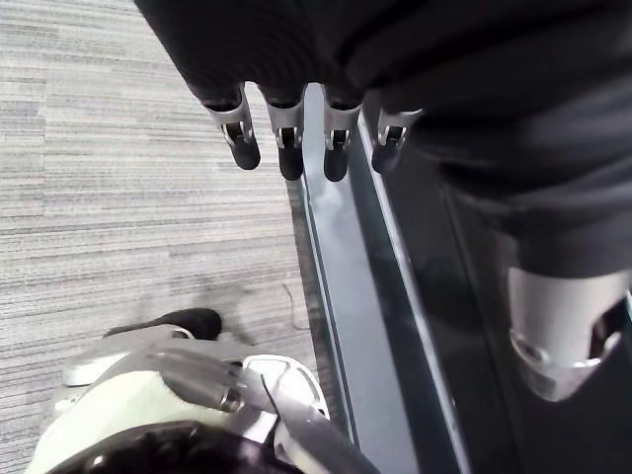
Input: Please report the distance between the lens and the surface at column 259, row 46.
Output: Maybe 0.070 m.
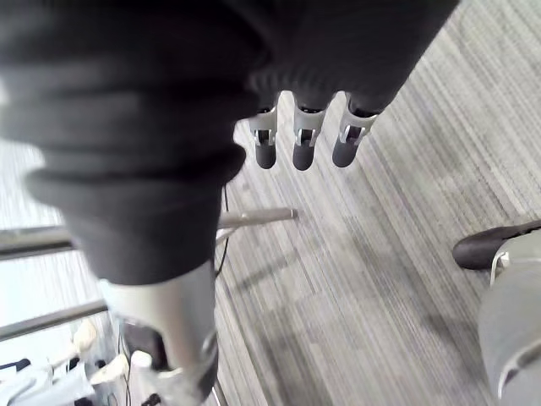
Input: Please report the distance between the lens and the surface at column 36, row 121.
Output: Maybe 0.048 m.
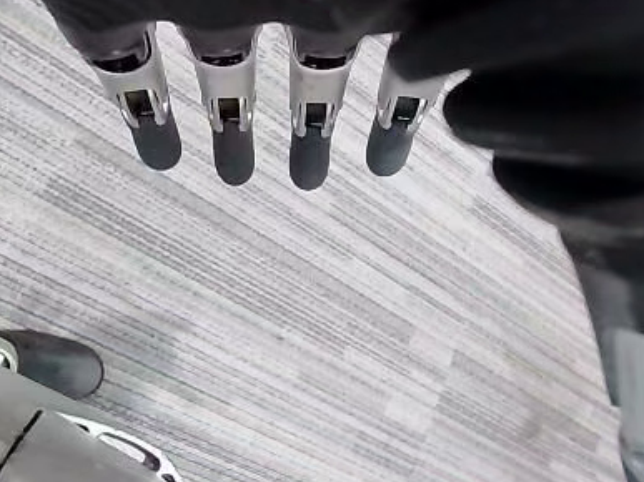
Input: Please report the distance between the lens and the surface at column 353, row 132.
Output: Maybe 0.684 m.
